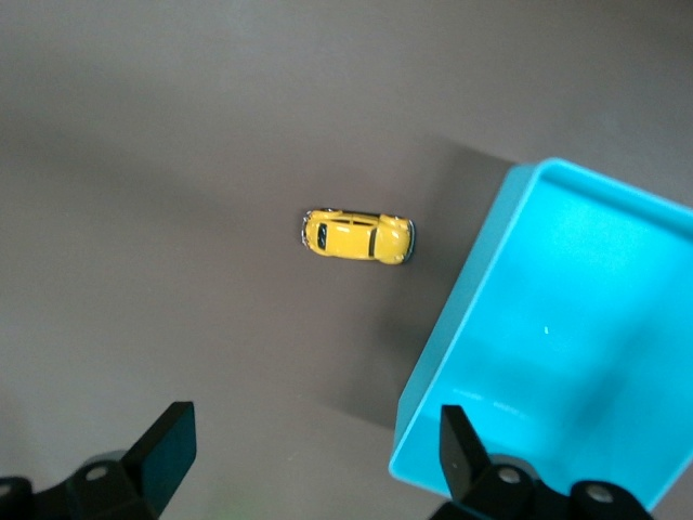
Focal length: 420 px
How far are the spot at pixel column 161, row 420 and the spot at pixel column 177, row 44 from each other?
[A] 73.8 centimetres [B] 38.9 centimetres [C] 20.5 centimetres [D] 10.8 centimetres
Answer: [B] 38.9 centimetres
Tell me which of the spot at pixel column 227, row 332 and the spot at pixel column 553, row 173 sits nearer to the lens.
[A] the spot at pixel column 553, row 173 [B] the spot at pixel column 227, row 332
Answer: [A] the spot at pixel column 553, row 173
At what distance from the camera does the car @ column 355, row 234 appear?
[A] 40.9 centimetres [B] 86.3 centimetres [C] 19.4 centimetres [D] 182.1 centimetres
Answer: [A] 40.9 centimetres
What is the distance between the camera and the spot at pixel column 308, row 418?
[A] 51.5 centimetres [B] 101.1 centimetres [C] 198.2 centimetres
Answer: [A] 51.5 centimetres
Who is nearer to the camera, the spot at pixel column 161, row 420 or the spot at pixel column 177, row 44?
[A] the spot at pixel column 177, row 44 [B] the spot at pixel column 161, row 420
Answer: [B] the spot at pixel column 161, row 420
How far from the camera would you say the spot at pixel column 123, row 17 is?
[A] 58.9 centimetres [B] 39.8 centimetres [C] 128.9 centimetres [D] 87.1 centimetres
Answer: [B] 39.8 centimetres
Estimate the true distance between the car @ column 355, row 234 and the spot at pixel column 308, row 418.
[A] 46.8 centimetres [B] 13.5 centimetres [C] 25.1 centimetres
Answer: [C] 25.1 centimetres
